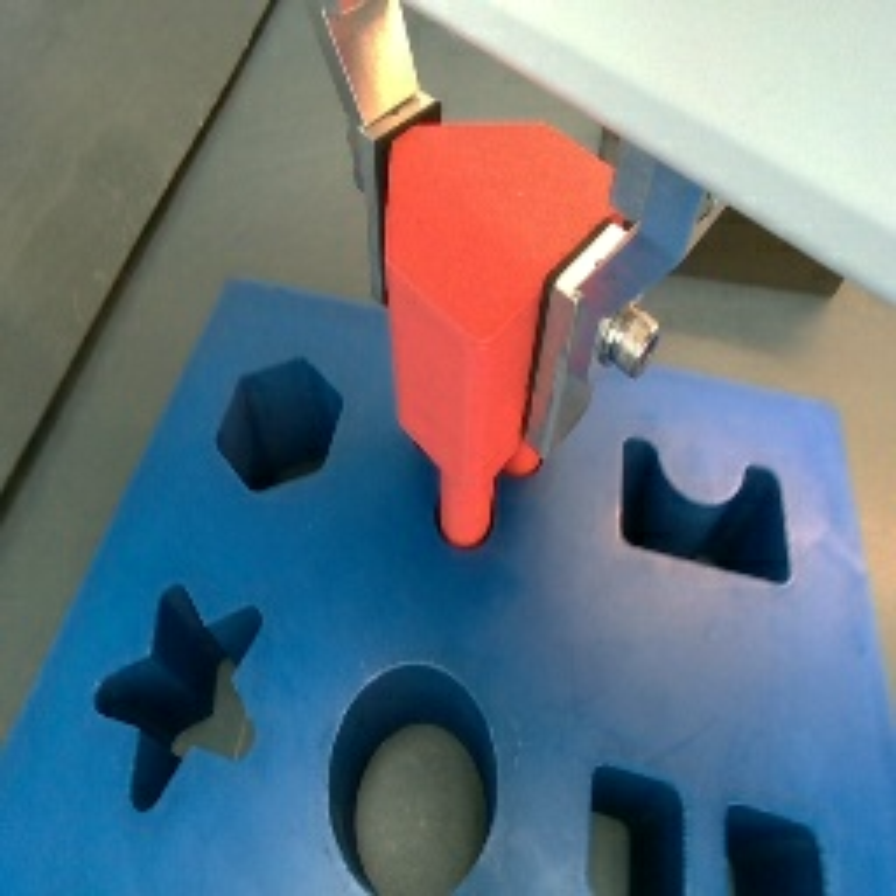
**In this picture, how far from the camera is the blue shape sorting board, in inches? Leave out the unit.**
6.0

